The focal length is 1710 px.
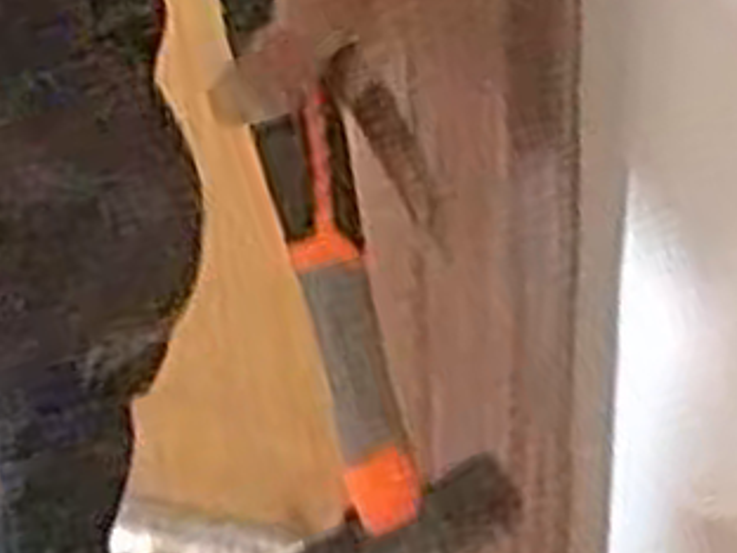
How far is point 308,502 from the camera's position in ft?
4.902

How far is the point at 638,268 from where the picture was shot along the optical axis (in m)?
1.122

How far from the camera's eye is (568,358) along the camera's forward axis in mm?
1214

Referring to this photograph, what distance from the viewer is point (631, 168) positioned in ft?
3.511

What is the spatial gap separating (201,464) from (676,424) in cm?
39.2

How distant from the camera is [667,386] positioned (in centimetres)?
117.6

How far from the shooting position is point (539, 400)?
1.230 metres

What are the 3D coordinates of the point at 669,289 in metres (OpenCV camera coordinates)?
(0.199, 0.009, 1.122)

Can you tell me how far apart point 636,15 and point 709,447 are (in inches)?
13.75

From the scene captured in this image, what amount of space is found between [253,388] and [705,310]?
383 mm

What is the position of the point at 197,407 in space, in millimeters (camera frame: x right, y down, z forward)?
(-126, 97, 1320)

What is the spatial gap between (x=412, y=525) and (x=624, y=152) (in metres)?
0.409

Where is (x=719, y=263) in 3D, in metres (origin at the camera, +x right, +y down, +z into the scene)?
(0.227, -0.008, 1.096)

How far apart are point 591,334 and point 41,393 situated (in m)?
0.564

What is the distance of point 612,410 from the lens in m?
1.226

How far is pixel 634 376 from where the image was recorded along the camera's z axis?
1.190 meters

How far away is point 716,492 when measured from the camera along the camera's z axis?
4.012 feet

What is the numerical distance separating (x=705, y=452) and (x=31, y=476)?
22.95 inches
